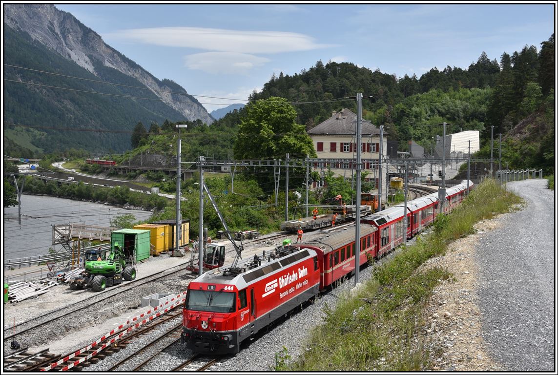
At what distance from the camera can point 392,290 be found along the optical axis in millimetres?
18422

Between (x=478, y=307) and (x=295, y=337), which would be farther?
(x=295, y=337)

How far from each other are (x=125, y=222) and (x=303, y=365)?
110ft

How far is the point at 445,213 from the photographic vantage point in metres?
42.7

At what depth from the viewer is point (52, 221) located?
234 ft

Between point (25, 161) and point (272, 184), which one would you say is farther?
point (272, 184)

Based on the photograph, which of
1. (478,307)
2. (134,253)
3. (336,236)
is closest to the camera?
(478,307)

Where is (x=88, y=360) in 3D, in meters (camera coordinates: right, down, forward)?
(-6.12, 5.53, 15.98)

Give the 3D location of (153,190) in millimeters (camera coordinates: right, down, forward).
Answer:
(-18343, 462, 72625)

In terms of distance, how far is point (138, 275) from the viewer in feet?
93.1

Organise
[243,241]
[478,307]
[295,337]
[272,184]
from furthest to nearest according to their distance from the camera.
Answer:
[272,184]
[243,241]
[295,337]
[478,307]

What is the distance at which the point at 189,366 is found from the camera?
15367 mm

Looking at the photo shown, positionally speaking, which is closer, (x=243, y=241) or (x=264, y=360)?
(x=264, y=360)

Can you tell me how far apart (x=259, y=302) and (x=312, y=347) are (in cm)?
325

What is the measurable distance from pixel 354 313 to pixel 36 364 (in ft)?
34.3

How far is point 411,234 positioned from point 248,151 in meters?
24.6

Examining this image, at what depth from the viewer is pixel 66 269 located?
29.5 meters

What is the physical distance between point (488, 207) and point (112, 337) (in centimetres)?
2562

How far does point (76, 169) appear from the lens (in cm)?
7538

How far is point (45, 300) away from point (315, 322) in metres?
13.3

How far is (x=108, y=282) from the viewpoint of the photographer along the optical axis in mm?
25828

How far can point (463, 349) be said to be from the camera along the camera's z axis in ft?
39.3

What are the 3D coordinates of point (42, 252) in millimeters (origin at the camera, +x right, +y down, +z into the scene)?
(-25401, 6940, 53500)
